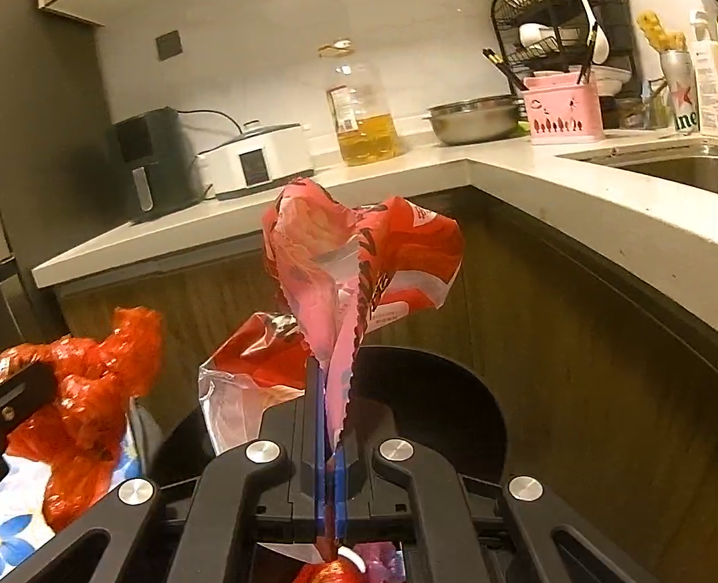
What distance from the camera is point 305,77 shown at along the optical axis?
44.98 inches

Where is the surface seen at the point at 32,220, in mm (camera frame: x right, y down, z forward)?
(-799, -168, 772)

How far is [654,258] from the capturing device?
0.218m

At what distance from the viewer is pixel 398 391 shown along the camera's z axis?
0.327 metres

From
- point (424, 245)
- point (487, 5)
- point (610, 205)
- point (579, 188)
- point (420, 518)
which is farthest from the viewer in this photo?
point (487, 5)

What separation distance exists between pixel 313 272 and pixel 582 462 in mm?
488

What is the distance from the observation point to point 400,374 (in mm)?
320

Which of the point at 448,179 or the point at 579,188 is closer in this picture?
the point at 579,188

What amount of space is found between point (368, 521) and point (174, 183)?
115.8 centimetres

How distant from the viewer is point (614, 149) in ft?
1.822

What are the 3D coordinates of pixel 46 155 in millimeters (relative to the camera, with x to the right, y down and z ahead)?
(-830, -358, 828)

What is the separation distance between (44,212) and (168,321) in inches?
18.63

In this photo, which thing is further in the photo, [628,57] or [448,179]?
[628,57]

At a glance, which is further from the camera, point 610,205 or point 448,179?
point 448,179

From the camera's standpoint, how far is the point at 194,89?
1.144 meters

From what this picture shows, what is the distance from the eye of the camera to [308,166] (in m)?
1.016

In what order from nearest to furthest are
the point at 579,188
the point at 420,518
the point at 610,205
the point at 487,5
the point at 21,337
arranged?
the point at 420,518
the point at 610,205
the point at 579,188
the point at 21,337
the point at 487,5

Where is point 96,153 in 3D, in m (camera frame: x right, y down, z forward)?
(-0.829, -0.436, 1.069)

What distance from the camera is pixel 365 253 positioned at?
4.73 inches

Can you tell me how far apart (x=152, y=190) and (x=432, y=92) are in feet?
2.895

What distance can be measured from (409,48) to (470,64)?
0.201 m

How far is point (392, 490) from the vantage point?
0.078 meters

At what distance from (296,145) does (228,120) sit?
360mm
